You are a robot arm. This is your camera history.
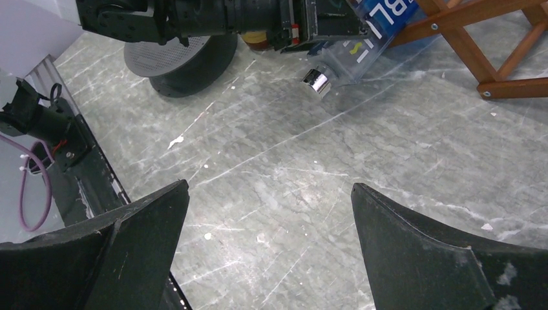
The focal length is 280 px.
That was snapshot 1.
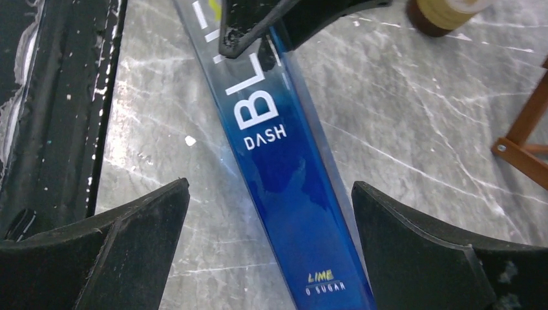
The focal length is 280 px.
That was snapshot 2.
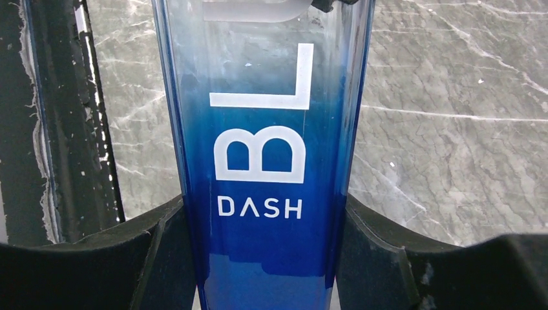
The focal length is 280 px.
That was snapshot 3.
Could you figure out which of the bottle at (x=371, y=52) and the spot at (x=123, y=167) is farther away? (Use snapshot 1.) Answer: The spot at (x=123, y=167) lies farther out.
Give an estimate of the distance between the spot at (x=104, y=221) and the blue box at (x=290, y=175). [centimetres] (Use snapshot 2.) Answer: Around 11.6 centimeters.
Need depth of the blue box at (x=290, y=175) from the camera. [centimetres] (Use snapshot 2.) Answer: About 18.7 centimeters.
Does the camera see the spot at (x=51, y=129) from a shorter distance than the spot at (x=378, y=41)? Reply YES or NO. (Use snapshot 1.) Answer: NO
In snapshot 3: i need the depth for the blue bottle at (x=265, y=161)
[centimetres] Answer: The camera is 9.3 centimeters from the blue bottle at (x=265, y=161).
